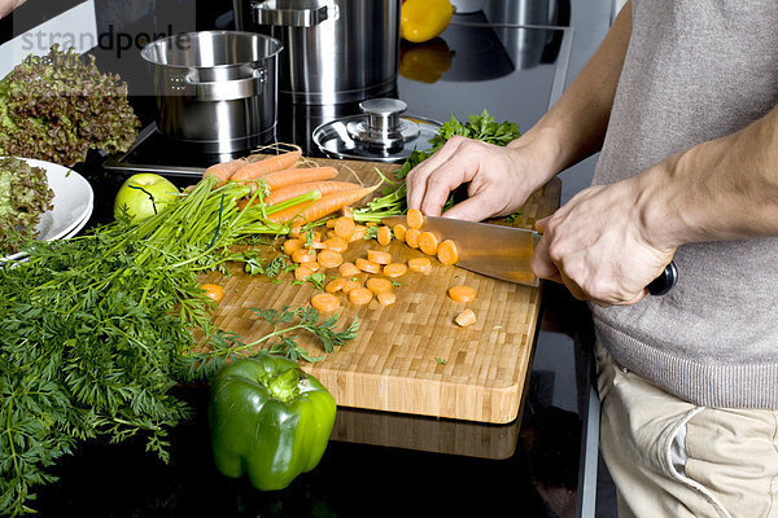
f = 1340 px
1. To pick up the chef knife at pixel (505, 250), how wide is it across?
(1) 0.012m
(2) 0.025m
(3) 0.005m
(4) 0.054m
4
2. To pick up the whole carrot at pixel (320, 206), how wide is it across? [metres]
0.020m
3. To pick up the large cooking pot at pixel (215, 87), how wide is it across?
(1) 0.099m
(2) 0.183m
2
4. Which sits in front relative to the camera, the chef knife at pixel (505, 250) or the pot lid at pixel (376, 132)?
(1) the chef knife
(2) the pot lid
1
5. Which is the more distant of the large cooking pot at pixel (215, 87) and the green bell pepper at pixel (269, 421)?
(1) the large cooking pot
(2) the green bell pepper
1
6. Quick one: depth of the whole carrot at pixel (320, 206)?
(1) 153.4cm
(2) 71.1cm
1
